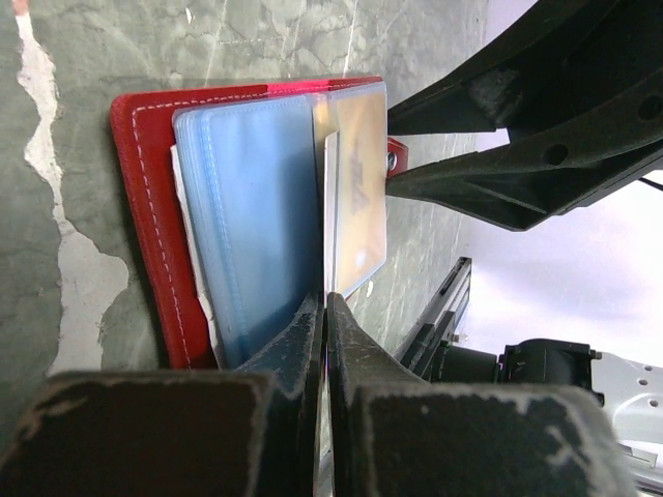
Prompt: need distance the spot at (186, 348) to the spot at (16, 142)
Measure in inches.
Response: ~2.3 in

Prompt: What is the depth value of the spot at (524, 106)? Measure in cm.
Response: ~21.4 cm

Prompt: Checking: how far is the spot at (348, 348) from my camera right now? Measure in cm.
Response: ~9.4 cm

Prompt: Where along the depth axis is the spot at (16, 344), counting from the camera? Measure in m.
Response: ~0.075 m

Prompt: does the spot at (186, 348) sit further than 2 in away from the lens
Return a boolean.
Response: true

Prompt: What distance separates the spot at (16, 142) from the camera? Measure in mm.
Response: ~71 mm

